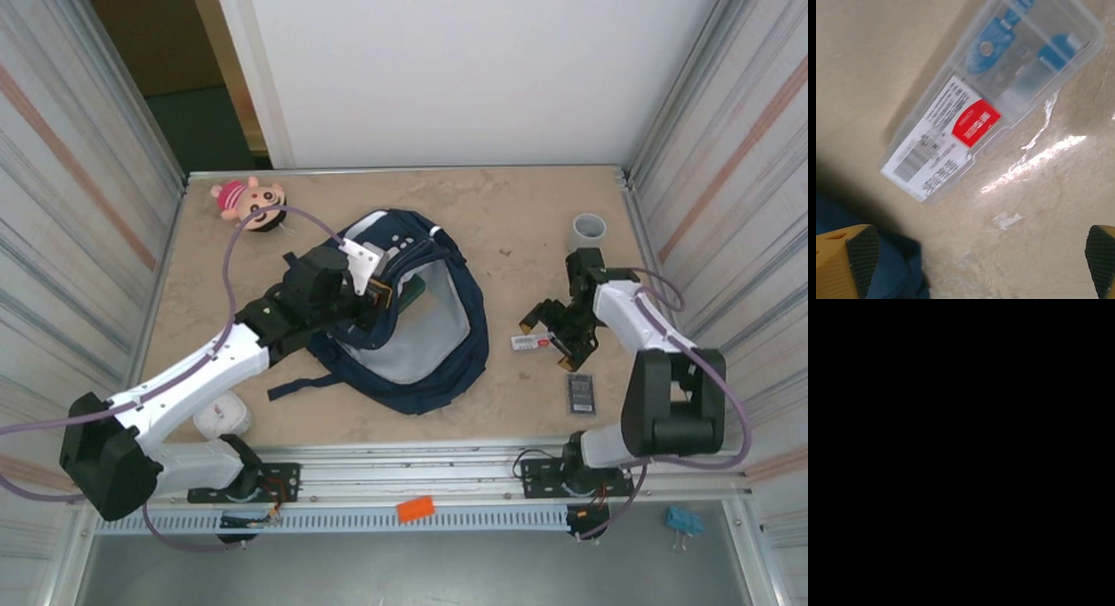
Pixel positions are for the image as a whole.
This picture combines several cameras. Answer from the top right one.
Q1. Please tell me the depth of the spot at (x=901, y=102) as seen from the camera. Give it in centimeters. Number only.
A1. 13.4

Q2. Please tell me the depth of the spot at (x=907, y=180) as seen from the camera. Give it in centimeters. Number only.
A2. 14.2

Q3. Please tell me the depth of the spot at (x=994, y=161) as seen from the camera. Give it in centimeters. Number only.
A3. 13.8

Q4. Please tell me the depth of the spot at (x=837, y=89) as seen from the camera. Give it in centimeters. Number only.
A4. 14.1

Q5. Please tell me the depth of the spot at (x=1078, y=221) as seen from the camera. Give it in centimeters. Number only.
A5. 14.5

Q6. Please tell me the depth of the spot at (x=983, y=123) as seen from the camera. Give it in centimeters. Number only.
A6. 11.3

